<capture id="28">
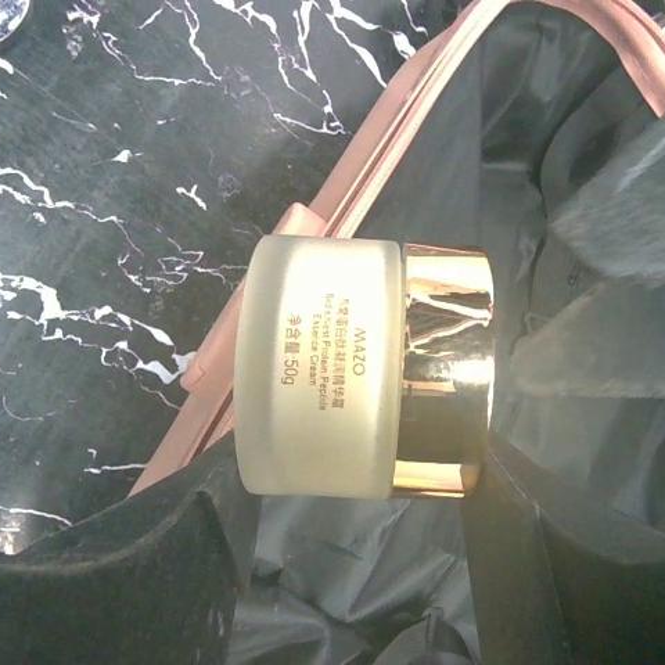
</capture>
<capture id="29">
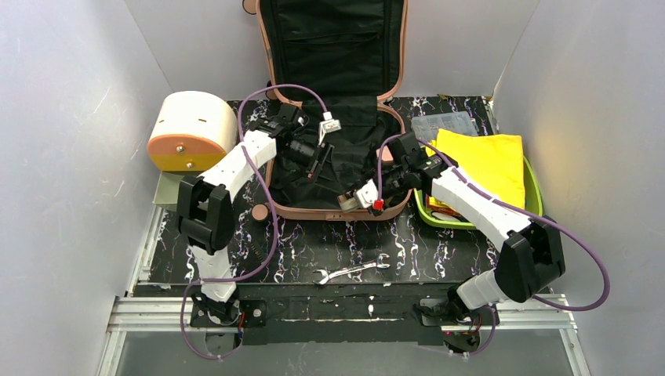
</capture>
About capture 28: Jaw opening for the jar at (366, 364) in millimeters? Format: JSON {"answer_mm": 45}
